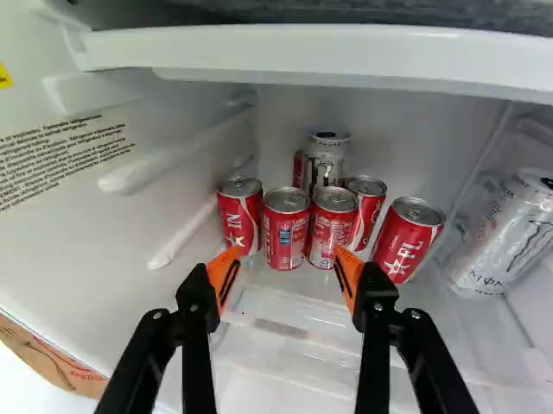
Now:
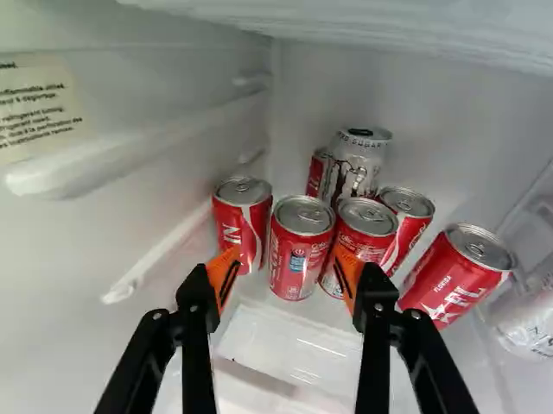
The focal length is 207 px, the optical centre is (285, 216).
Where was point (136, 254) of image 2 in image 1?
[167, 235]
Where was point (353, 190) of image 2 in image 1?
[325, 178]
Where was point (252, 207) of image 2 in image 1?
[247, 198]
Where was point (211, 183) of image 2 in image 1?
[214, 183]
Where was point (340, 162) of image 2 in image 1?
[312, 159]
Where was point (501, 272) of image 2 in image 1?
[431, 227]
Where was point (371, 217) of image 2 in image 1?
[338, 200]
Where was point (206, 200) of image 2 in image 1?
[212, 195]
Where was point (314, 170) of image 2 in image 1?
[297, 167]
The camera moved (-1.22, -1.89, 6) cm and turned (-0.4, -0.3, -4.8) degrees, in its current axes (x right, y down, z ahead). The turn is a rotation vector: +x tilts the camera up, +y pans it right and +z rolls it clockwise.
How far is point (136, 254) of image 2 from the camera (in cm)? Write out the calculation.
Match in image 1: (167, 235)
Lens distortion: small
With the camera's turn undone = (167, 235) rotated by (0.4, 0.3, 4.8) degrees = (167, 224)
Disparity in x = 167 − 136 = 31 px
Pixels from centre = 167 − 285 = -118 px
Depth = (focal length × move right − pixels from centre × move ahead) / disparity = (207 × (-1.22) − (-118) × 6) / 31 = (-252.54 − (-708)) / 31 = 455.46 / 31 = 14.7 cm
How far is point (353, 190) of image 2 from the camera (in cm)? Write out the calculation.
Match in image 1: (325, 178)
Lens distortion: small
With the camera's turn undone = (325, 178) rotated by (0.4, 0.3, 4.8) degrees = (329, 180)
Disparity in x = 329 − 353 = -24 px
Pixels from centre = 329 − 285 = 44 px
Depth = (focal length × move right − pixels from centre × move ahead) / disparity = (207 × (-1.22) − 44 × 6) / (-24) = (-252.54 − 264) / (-24) = -516.54 / (-24) = 21.5 cm
